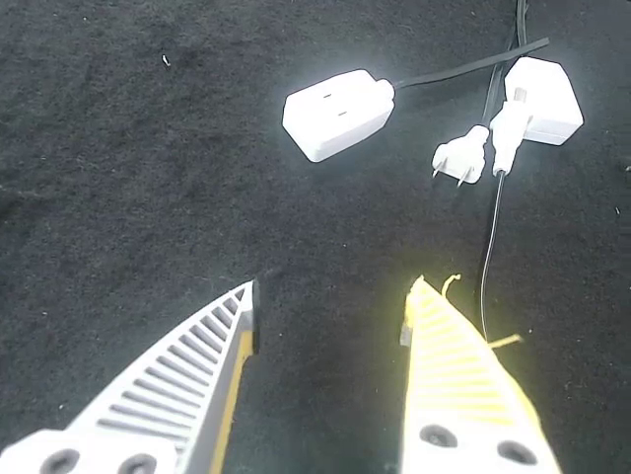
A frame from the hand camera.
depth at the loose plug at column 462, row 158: 0.225 m.
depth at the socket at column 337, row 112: 0.209 m.
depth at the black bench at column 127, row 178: 0.197 m.
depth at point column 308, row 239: 0.199 m.
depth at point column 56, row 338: 0.163 m.
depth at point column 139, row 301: 0.173 m.
